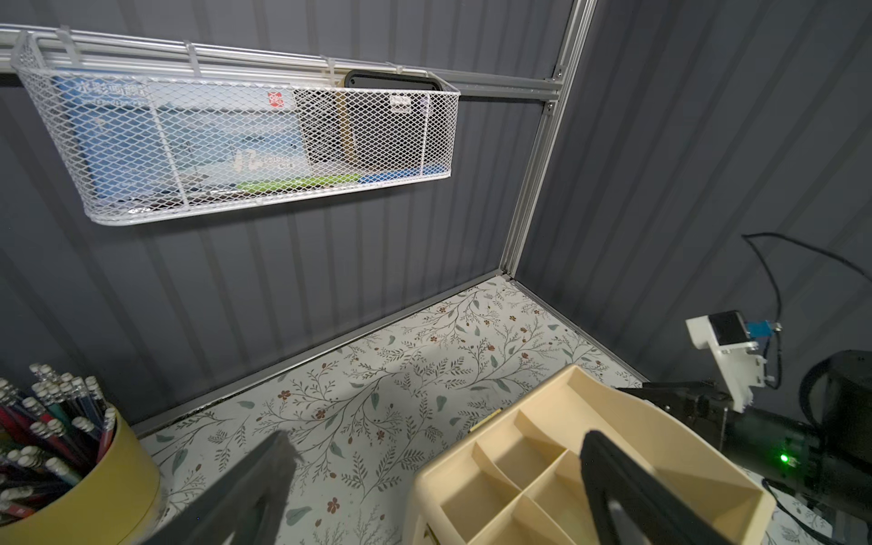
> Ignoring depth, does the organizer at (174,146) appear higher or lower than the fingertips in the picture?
The organizer at (174,146) is higher in the picture.
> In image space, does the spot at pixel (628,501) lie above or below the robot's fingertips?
In the frame, the spot at pixel (628,501) is below the robot's fingertips.
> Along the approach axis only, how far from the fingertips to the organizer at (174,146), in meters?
Looks like 0.246m.
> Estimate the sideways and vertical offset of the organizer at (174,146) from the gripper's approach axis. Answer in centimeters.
In the end effector's frame, pointing the fingers straight at the organizer at (174,146) calls for a shift of 24.7cm to the left and 5.7cm up.
